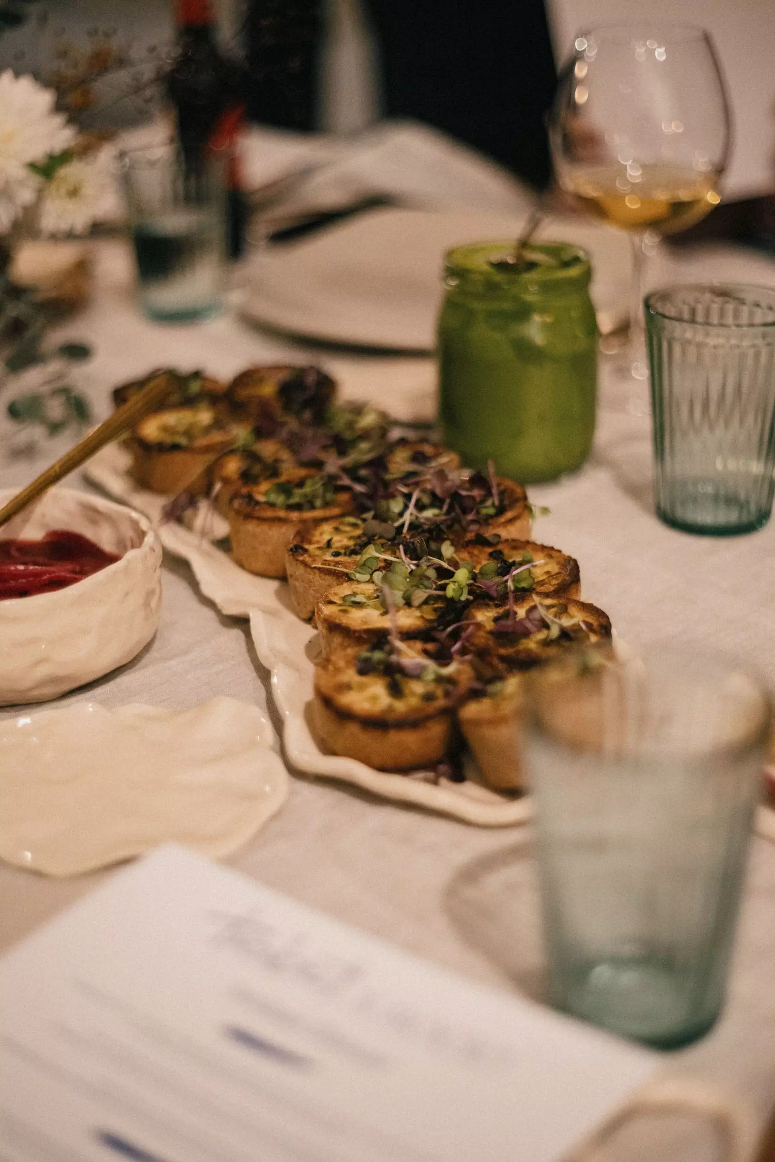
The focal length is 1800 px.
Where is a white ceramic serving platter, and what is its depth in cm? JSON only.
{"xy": [295, 665], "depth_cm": 76.5}
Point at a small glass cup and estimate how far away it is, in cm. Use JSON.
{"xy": [644, 832], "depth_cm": 57.0}
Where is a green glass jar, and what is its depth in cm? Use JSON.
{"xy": [517, 358], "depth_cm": 90.6}
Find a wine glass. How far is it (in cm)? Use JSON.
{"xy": [640, 149], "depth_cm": 106.6}
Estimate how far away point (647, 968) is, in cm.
59.6
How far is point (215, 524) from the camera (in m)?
0.90
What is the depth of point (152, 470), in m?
0.93
